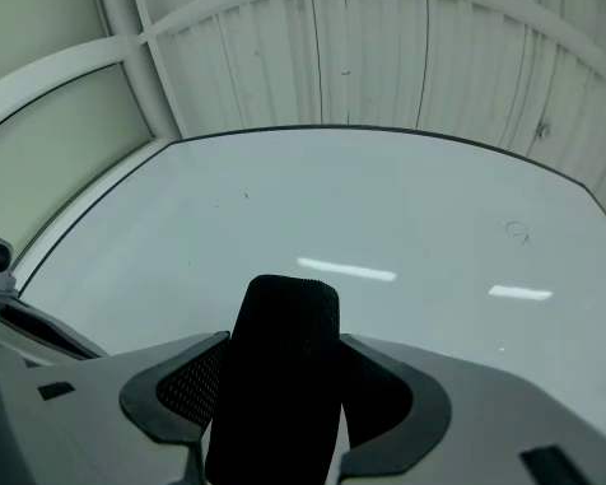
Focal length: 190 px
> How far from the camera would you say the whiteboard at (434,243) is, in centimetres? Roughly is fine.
16
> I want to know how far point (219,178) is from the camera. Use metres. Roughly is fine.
0.26
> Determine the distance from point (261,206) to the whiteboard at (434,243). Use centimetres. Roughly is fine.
17
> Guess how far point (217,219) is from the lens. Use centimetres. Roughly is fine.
20
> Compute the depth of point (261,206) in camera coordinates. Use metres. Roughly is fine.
0.21
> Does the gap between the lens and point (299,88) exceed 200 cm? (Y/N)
N.
